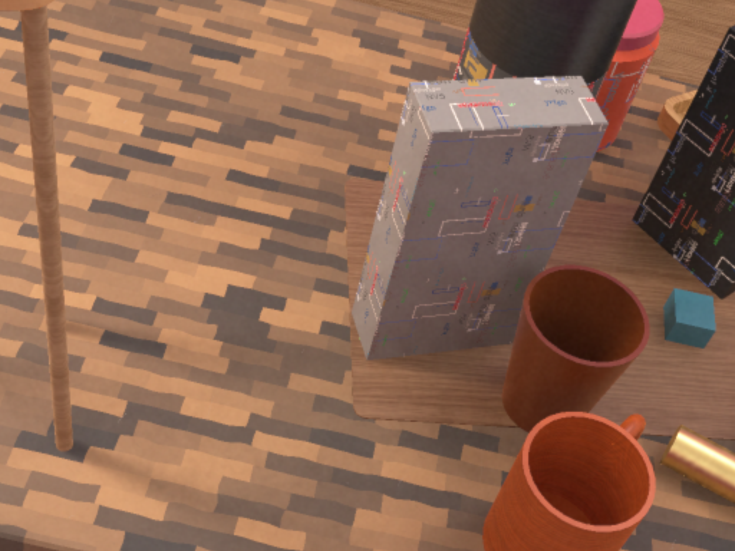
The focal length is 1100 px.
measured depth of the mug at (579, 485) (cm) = 62
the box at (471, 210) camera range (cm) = 59
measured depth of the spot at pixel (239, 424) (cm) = 63
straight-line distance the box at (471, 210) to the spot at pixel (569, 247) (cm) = 20
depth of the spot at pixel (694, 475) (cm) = 65
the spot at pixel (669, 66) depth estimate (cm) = 256
